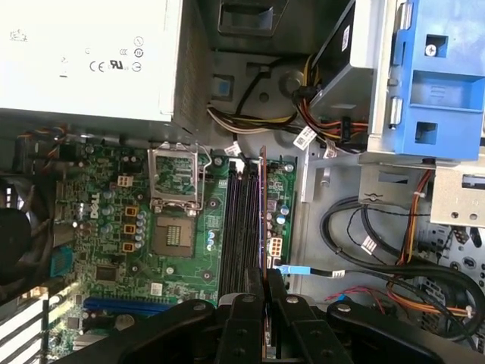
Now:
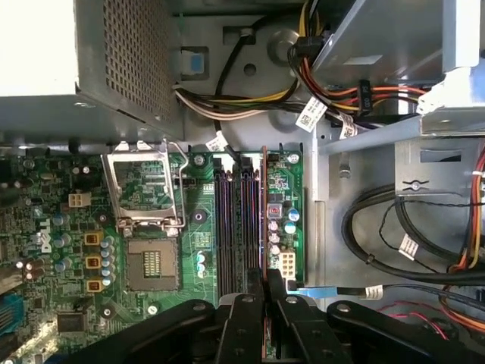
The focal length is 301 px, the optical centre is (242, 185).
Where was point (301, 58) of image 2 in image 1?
[301, 98]
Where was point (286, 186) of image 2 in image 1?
[281, 188]
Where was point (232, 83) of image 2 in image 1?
[249, 105]
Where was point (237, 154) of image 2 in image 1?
[247, 160]
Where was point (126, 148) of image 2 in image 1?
[168, 147]
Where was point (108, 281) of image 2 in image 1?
[139, 245]
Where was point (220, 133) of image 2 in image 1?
[236, 142]
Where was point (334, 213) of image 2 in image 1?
[316, 212]
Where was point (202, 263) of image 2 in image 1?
[212, 239]
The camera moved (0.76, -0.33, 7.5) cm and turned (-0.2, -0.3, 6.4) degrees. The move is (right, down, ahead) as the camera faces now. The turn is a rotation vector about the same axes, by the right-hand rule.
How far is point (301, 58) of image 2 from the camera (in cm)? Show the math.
Same point in image 1: (301, 98)
Lens distortion: small
Corrected for the turn = (301, 98) rotated by (0.2, 0.3, -6.4) degrees = (293, 91)
Shift in y = 91 − 58 = 33 px
Pixels from centre = 91 − 185 = -94 px
Depth = (focal length × move down − pixels from centre × move ahead) / shift = (301 × (-0.33) − (-94) × 7.5) / 33 = (-99.33 − (-705)) / 33 = 605.67 / 33 = 18.4 cm
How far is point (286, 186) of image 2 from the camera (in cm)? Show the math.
Same point in image 1: (281, 188)
Lens distortion: small
Corrected for the turn = (281, 188) rotated by (0.2, 0.3, -6.4) degrees = (283, 182)
Shift in y = 182 − 186 = -4 px, too small to triangulate
Estimated depth ≈ 23.2 cm
